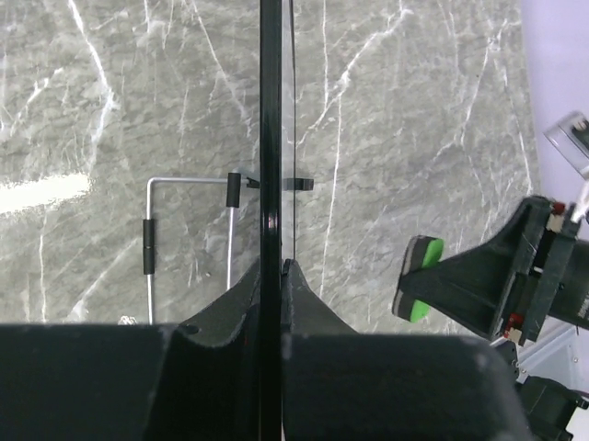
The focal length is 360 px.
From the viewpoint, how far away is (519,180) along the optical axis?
59.4 cm

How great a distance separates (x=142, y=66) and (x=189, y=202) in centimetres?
13.6

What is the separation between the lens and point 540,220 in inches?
8.72

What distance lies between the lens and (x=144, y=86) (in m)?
0.340

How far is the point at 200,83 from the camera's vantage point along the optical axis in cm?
36.2

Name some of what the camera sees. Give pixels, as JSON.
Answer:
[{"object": "wire stand", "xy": [152, 230]}]

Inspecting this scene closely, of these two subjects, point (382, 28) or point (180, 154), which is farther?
point (382, 28)

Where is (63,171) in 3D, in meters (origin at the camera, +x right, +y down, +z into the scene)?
(-0.203, -0.046, 0.315)

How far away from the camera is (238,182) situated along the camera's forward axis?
379 mm

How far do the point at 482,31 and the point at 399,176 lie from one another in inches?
10.83

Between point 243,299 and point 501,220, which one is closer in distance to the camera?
point 243,299

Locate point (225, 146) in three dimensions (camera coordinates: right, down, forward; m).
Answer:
(-0.070, -0.080, 0.377)

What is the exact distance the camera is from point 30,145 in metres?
0.304

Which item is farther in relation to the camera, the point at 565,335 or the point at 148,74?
the point at 565,335

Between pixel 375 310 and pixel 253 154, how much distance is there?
25.8 cm

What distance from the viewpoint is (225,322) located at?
82 mm

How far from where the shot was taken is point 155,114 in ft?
1.133

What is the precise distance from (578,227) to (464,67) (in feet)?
1.307
